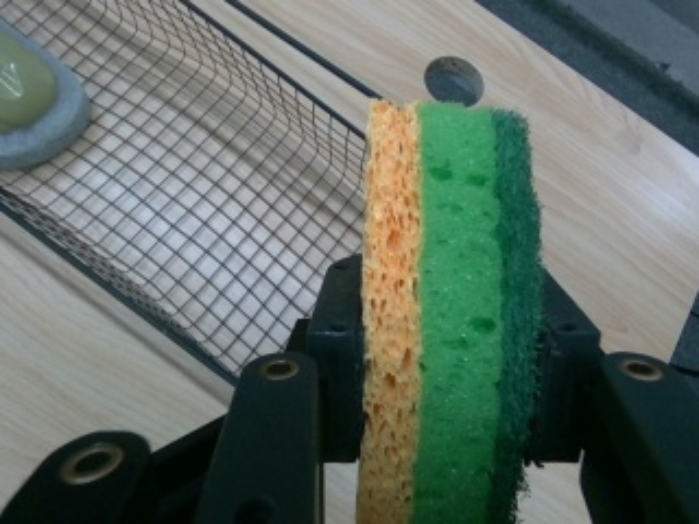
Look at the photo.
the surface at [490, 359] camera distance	0.07 m
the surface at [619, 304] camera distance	0.33 m
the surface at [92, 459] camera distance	0.06 m
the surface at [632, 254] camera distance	0.35 m
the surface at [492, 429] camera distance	0.07 m
